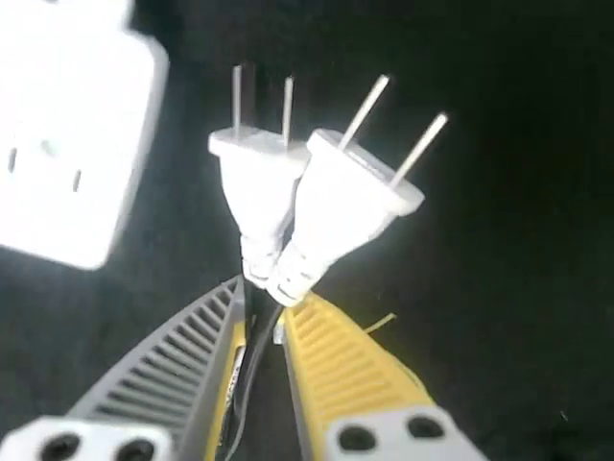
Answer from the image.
The z-distance from the camera to the surface at (473, 267) is 12.7 cm.
Relative to the camera, the surface at (141, 274) sits at a depth of 12.6 cm.
The depth of the surface at (243, 300) is 11.1 cm.
Between the surface at (393, 64) and the surface at (436, 230), the more distant from the lens is the surface at (436, 230).
The surface at (243, 300) lies at a distance from the surface at (436, 230) of about 5.6 cm.
distance from the surface at (171, 34) to the surface at (473, 267) is roughly 10.1 cm
